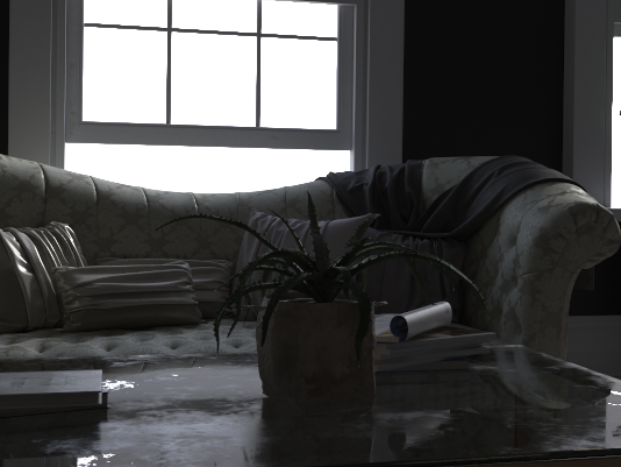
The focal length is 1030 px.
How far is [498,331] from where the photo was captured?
3.93m

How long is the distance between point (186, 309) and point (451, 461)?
254 centimetres

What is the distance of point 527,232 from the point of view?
12.3ft

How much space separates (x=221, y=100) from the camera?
5043mm

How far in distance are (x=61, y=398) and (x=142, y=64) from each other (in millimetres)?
3424

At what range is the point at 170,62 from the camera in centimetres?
498

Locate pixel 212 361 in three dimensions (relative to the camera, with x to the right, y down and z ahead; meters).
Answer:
(-0.22, 0.29, 2.39)

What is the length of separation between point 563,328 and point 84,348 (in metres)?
1.66

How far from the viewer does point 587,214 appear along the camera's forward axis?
3646 mm

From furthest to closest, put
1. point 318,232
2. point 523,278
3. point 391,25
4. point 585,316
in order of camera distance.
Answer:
point 585,316 → point 391,25 → point 523,278 → point 318,232

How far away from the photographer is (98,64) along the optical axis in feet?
16.2

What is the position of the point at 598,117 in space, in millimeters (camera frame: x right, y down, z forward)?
(1514, -612, 5310)

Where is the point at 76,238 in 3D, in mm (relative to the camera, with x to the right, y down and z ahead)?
(-919, 17, 4170)

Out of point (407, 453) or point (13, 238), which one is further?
point (13, 238)

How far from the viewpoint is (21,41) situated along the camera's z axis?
4.76 metres

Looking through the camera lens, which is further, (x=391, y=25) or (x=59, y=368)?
(x=391, y=25)

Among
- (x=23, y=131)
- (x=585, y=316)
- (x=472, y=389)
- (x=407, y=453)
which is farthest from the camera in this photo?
(x=585, y=316)

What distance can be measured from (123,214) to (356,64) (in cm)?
146

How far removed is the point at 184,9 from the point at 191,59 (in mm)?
240

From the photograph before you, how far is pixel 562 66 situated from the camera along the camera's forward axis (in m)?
5.41

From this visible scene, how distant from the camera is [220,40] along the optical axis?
5.03m

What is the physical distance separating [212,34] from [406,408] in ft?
11.4

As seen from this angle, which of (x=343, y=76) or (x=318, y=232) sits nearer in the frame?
(x=318, y=232)
